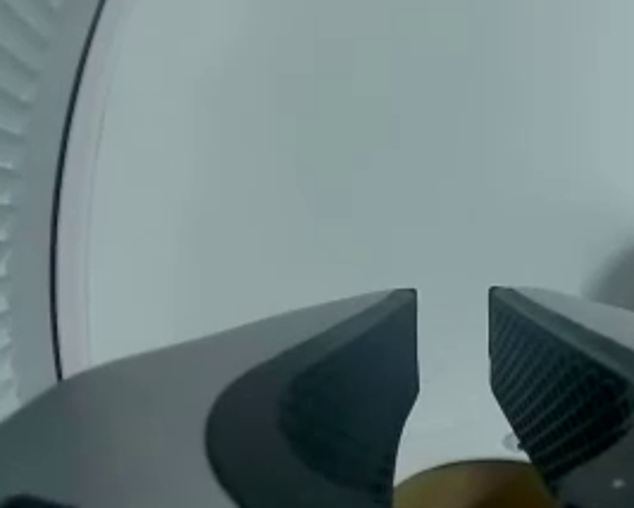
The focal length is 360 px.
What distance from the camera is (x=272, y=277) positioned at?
59.6 centimetres

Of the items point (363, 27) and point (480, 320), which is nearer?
point (363, 27)

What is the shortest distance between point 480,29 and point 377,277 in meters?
0.533

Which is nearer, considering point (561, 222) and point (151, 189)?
point (151, 189)

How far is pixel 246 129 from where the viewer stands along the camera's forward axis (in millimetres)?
565

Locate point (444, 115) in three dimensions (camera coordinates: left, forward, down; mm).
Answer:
(-222, 594, -244)

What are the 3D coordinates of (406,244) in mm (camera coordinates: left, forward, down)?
(-146, 613, -12)

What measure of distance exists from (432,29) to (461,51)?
74mm

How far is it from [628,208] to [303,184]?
75.7cm

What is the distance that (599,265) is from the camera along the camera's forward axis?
66.5 centimetres

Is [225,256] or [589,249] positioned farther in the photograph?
[589,249]

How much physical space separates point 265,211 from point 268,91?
0.187 metres

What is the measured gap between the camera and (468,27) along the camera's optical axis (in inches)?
22.61

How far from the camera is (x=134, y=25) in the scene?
51.1 centimetres

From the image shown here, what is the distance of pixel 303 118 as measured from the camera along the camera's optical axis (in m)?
0.571

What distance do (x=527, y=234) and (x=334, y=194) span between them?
1.265 feet

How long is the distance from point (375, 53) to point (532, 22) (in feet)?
1.345

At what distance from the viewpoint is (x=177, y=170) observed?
560mm

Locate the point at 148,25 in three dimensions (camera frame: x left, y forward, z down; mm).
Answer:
(294, 514, -325)

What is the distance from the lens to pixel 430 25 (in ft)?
1.866

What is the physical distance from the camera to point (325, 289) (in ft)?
1.990
